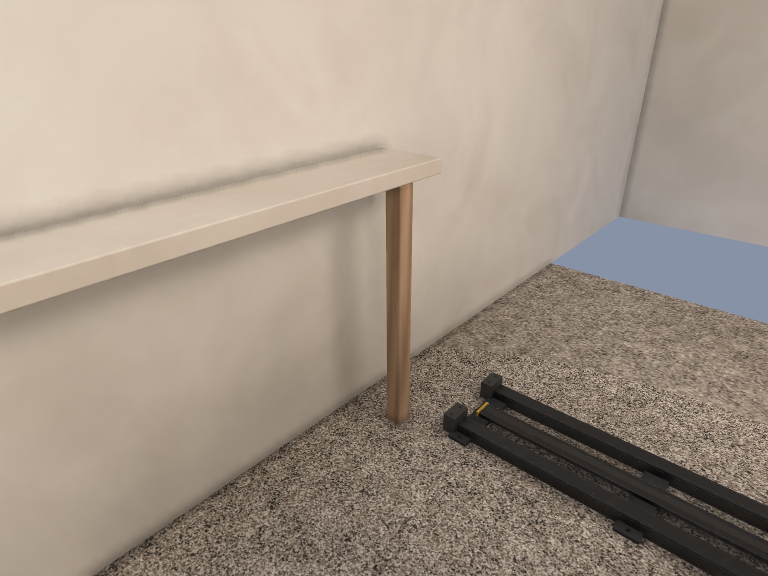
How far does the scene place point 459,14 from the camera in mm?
1472

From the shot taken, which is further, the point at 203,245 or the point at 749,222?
the point at 749,222

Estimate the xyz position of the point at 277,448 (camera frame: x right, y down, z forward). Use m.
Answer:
(-0.297, 0.447, 1.431)

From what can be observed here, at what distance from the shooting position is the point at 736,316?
2073mm

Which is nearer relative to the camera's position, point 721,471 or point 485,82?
point 721,471

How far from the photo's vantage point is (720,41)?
8.444 ft

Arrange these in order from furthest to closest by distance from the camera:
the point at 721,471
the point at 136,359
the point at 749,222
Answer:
the point at 749,222
the point at 721,471
the point at 136,359

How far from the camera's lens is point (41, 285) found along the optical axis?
680 millimetres

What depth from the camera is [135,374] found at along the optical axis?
1.040 metres

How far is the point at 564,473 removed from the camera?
1.294 meters

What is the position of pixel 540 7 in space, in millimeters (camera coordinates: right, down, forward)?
(546, -978, 1790)

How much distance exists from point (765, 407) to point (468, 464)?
0.969 metres

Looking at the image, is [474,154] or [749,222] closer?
[474,154]

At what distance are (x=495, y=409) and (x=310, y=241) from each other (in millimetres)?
747

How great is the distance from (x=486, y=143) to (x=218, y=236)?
1.195 metres

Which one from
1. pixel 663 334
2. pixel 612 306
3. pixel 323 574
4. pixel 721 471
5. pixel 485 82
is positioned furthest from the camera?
pixel 612 306

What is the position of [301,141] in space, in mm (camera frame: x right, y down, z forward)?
(-190, -337, 1182)

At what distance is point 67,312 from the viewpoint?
0.906m

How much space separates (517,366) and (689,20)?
2153mm

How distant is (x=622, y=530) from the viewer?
1.177m

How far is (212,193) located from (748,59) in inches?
109.44

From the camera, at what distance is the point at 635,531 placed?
46.25 inches

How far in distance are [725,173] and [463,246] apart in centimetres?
183.0
